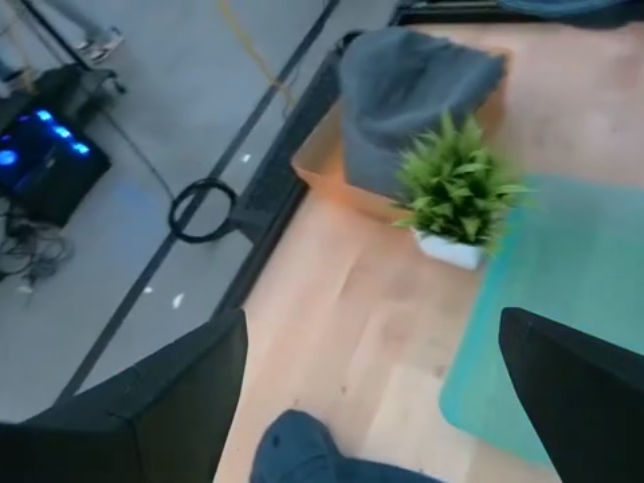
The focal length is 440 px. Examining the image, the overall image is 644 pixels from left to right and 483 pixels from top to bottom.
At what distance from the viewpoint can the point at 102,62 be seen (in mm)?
2975

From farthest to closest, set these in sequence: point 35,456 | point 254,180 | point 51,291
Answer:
1. point 51,291
2. point 254,180
3. point 35,456

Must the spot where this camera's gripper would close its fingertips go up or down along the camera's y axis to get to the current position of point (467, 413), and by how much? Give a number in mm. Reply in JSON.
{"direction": "down", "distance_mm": 137}

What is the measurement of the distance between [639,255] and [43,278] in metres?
2.269

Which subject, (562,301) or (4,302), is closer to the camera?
(562,301)

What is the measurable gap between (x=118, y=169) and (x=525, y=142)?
2203 millimetres

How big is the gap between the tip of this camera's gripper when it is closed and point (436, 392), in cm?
33.9

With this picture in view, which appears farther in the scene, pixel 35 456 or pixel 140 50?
pixel 140 50

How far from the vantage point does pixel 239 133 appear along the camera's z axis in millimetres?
2097

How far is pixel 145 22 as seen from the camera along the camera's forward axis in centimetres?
309.7

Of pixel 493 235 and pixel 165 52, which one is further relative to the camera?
pixel 165 52

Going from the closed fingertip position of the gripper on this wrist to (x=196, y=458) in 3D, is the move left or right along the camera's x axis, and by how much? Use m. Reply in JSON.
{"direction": "left", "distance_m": 0.034}

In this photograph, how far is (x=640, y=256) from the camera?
0.410 meters

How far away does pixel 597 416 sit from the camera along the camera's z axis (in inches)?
2.81

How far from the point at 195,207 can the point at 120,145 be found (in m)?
0.845

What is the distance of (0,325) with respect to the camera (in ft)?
6.383

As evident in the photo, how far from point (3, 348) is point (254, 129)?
4.783ft

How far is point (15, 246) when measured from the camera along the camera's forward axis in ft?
7.235

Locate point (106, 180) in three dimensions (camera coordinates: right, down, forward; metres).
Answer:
(-1.116, -0.316, 2.259)

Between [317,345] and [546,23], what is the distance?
0.559 metres

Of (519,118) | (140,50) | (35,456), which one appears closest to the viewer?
(35,456)

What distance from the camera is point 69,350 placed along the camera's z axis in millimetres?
1732

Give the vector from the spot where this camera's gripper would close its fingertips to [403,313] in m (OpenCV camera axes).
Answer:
(0.075, 0.057, 0.353)

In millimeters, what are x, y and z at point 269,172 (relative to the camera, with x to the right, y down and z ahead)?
(-126, -163, 1035)

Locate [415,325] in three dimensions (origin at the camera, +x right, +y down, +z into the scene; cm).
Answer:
(9.7, 8.8, 45.1)

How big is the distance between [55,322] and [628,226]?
2050 millimetres

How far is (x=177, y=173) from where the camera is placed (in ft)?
6.862
